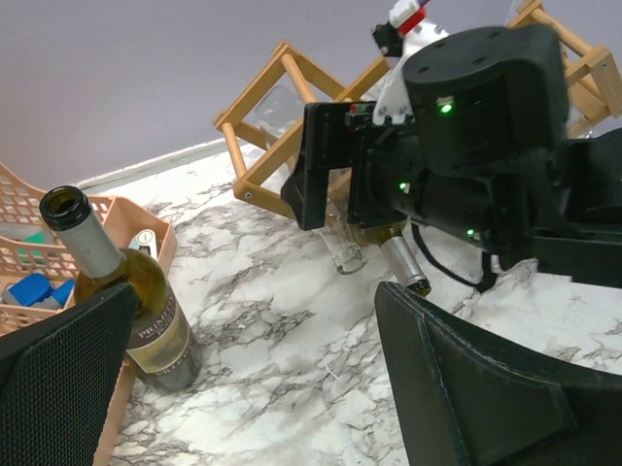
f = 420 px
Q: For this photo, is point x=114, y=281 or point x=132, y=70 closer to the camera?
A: Point x=114, y=281
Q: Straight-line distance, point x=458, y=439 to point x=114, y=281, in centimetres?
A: Around 26.8 centimetres
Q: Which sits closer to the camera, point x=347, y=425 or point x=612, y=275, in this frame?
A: Point x=612, y=275
